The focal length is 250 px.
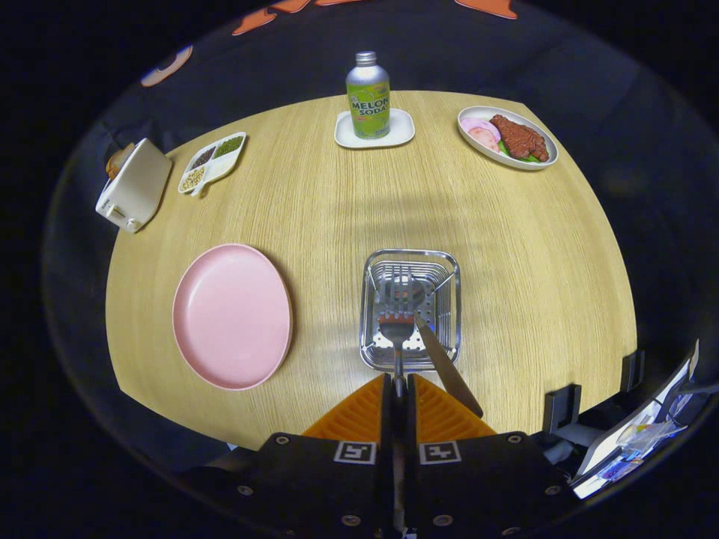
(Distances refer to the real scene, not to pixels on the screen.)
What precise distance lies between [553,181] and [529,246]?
0.170 m

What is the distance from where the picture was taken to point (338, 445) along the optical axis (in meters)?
0.064

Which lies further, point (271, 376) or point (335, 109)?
point (335, 109)

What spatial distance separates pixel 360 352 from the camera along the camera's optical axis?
0.261 m

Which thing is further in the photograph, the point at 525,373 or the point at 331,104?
the point at 331,104

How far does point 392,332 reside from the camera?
16.3 centimetres

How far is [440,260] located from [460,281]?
37 millimetres

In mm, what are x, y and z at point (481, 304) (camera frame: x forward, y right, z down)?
(254, 139, 46)

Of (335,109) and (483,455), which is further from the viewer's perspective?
(335,109)

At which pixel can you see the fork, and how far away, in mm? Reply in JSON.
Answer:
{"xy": [398, 329], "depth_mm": 163}

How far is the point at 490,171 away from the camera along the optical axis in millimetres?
312

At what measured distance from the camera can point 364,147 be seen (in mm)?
348

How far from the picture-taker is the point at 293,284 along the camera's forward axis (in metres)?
0.299

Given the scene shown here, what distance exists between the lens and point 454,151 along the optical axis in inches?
13.16

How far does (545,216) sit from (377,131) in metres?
0.302

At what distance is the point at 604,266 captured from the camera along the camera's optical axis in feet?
0.765

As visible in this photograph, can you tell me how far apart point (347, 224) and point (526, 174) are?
300 mm

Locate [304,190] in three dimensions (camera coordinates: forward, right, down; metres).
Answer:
(0.345, -0.086, -0.134)
